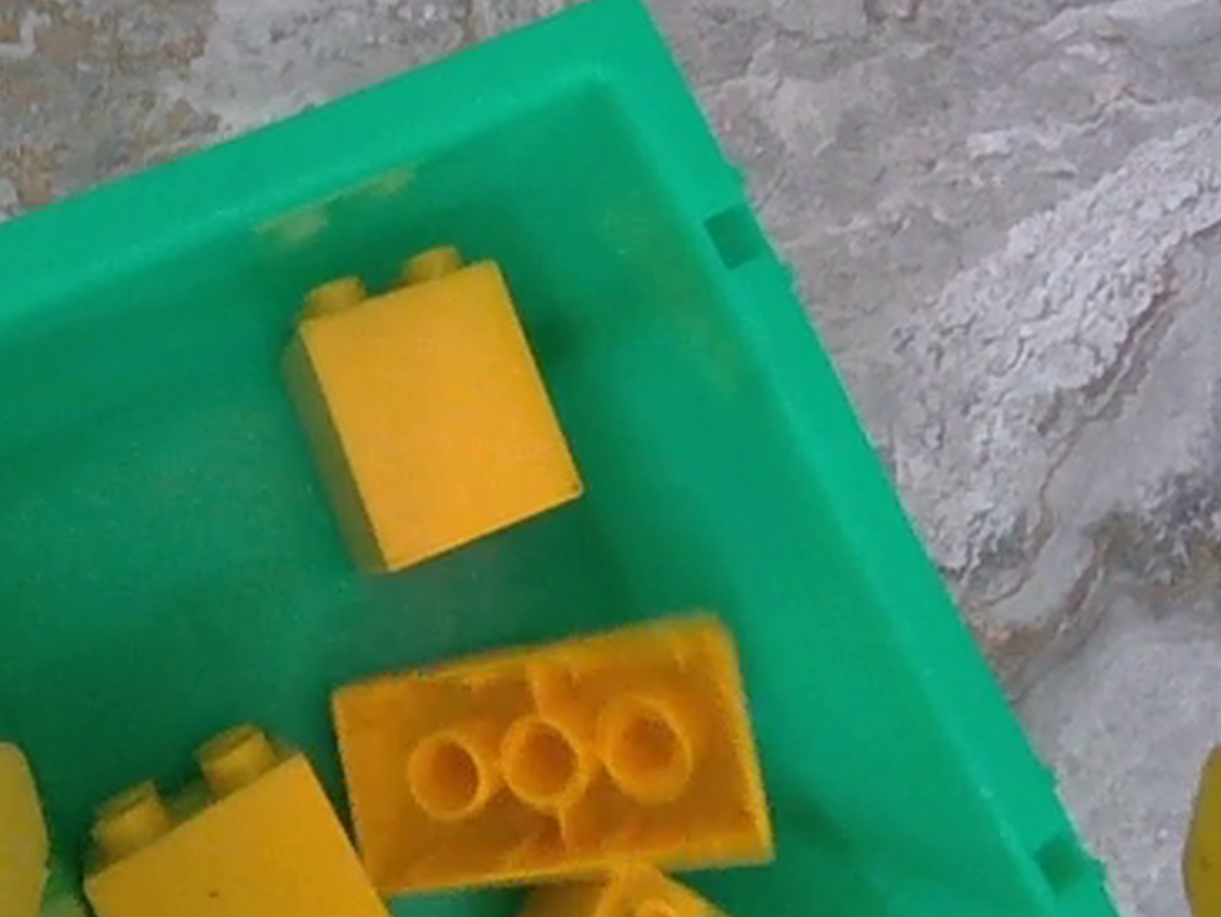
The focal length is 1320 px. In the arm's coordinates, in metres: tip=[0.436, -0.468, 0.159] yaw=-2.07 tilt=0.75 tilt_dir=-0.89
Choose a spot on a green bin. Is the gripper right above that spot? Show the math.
Green bin: pixel (848, 527)
Going straight down, the gripper lands at: (367, 731)
Offset right in the picture ≈ 0.051 m
Offset up in the picture ≈ 0.026 m
Picture right, in the arm's axes = (cos(yaw), sin(yaw)) = (cos(-2.07), sin(-2.07)) = (-0.479, -0.878)
Picture up, in the arm's axes = (-sin(yaw), cos(yaw)) = (0.878, -0.479)
Move = offset right * picture right + offset up * picture up = 0.051 * (-0.479, -0.878) + 0.026 * (0.878, -0.479) = (-0.002, -0.057) m
Target = tip + move = (0.436, -0.468) + (-0.002, -0.057) = (0.434, -0.525) m
Length of the move = sqrt((-0.002)^2 + (-0.057)^2) = 0.057 m
Lined up (within 0.02 m)? 0.057 >= 0.02, so no
